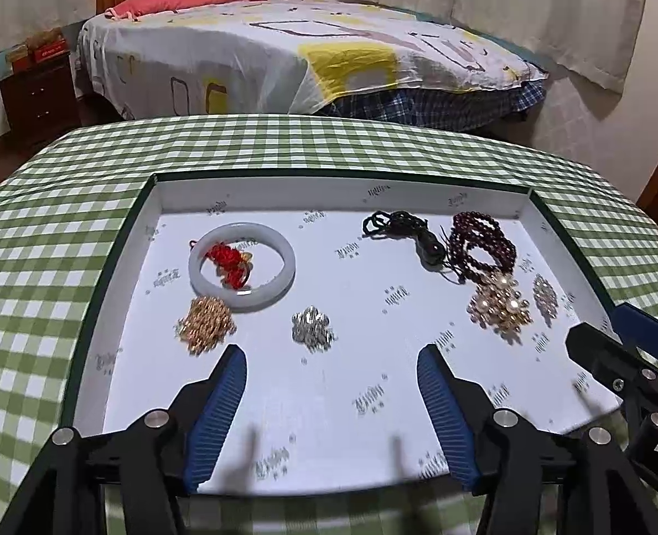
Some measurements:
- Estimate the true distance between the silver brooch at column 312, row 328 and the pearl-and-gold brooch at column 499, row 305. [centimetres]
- 12.1 centimeters
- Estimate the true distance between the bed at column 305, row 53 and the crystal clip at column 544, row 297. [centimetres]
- 44.0 centimeters
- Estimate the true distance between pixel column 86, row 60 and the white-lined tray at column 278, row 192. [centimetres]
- 200.3 centimeters
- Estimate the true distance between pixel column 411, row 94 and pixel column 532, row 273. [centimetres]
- 50.9 centimeters
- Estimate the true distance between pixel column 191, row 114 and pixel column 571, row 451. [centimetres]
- 83.2 centimeters
